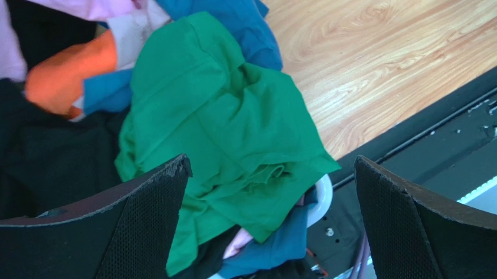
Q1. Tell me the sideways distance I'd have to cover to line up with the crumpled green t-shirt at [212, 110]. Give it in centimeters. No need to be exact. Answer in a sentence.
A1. The left/right gap between the gripper fingers and the crumpled green t-shirt at [212, 110] measures 5 cm left.

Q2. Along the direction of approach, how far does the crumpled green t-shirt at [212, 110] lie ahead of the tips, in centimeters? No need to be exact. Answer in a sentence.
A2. Moving straight along its axis, the tool tip reaches the level of the crumpled green t-shirt at [212, 110] after 8 cm.

